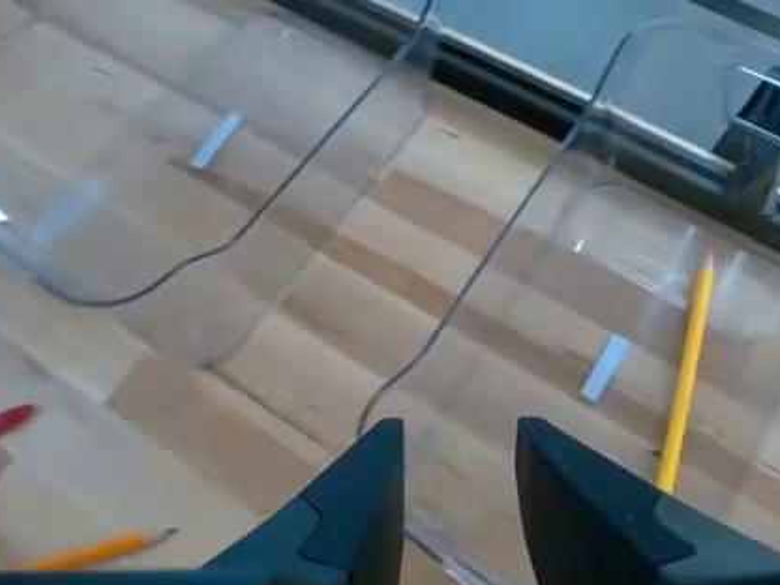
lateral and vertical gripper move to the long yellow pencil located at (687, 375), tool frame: right by 13 cm, down by 7 cm
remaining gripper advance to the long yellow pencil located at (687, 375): 20 cm
